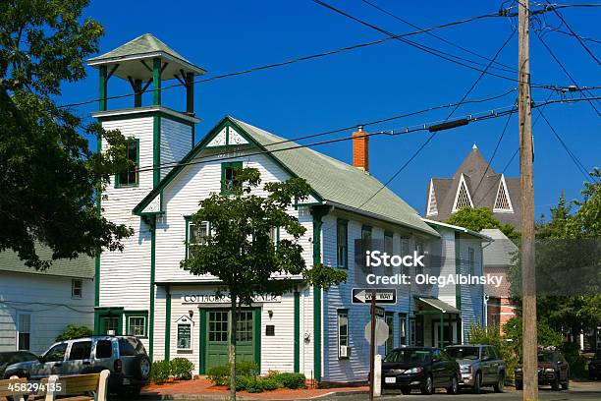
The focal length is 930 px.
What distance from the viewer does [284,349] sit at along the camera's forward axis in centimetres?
3278

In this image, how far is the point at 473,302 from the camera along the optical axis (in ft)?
156

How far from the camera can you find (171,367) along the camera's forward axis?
110 ft

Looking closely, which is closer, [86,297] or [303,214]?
[303,214]

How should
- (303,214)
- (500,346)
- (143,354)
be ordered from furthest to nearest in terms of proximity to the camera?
(500,346) > (303,214) > (143,354)

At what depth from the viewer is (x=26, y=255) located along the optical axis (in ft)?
80.2

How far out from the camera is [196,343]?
3434 centimetres

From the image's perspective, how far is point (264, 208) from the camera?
2484cm

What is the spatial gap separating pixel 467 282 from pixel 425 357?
17.0 metres

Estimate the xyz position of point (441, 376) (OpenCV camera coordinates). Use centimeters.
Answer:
(471, 589, 3103)

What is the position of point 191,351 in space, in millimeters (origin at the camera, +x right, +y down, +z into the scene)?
(-4060, 5589, 34406)

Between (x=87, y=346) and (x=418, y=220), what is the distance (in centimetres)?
2045

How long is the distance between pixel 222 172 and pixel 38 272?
1168cm

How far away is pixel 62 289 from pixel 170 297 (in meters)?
9.77

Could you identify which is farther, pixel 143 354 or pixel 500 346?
pixel 500 346

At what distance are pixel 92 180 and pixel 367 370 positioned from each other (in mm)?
15296

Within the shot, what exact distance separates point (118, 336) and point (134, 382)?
4.71 ft

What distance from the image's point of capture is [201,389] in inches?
1212

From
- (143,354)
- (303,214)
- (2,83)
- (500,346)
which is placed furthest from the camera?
(500,346)

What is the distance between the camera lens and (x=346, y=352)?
34.2m

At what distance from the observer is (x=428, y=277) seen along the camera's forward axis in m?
43.4

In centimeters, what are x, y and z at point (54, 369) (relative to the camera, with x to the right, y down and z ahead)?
(-718, 491, 2708)
